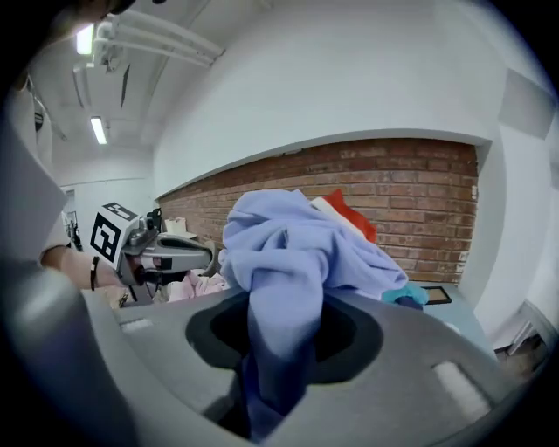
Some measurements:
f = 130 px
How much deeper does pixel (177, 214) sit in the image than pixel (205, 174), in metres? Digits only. 0.952
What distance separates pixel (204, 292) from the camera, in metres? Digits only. 0.416
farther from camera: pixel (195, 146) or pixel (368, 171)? pixel (195, 146)
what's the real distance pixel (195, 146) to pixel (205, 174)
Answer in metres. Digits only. 0.380
